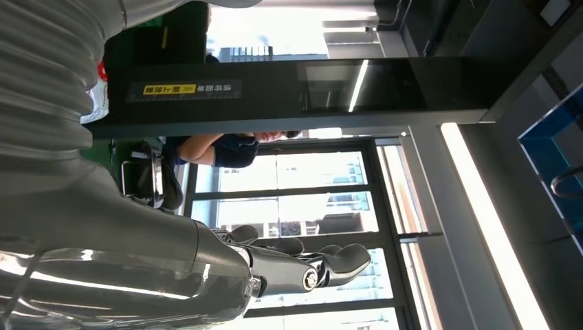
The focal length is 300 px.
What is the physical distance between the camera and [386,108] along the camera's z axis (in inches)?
20.34

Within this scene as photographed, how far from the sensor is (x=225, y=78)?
53.9 cm

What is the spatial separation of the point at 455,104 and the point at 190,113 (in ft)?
1.517

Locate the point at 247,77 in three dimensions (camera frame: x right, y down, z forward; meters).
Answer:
(-0.078, -0.168, 0.541)

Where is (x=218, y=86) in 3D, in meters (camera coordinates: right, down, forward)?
(-0.129, -0.148, 0.529)

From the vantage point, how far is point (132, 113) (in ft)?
1.679

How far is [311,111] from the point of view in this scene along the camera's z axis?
51.1cm

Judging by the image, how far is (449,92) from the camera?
53.2 cm

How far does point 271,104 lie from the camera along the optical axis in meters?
0.512

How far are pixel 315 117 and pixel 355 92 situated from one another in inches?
3.74

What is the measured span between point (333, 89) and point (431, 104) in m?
0.174

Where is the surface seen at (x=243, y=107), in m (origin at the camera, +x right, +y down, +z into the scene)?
(-0.080, -0.105, 0.507)

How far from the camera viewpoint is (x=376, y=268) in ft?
8.729

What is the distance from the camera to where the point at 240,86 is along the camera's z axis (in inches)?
20.84

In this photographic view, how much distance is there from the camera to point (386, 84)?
545 mm

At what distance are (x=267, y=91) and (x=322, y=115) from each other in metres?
0.109
